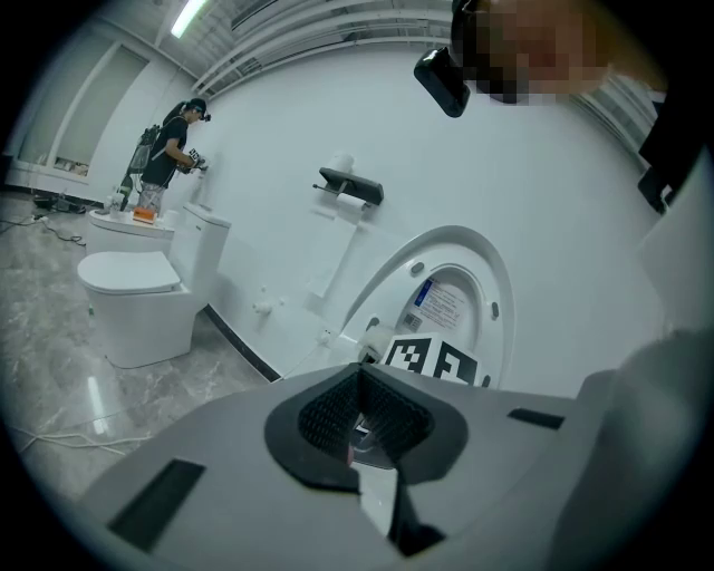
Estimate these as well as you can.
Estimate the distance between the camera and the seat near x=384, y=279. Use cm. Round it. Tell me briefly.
39 cm from the camera.
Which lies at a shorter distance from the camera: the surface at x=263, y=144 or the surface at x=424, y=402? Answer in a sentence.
The surface at x=424, y=402 is in front.
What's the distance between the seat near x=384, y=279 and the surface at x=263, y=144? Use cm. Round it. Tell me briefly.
Around 129 cm, point to point.
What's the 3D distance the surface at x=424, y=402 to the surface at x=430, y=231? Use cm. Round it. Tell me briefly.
43 cm
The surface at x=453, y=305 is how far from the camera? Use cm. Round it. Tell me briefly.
About 41 cm from the camera.
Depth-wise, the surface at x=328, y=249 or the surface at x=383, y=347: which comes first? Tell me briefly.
Going with the surface at x=383, y=347.
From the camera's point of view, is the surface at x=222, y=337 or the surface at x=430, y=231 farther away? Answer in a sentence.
The surface at x=222, y=337 is farther.
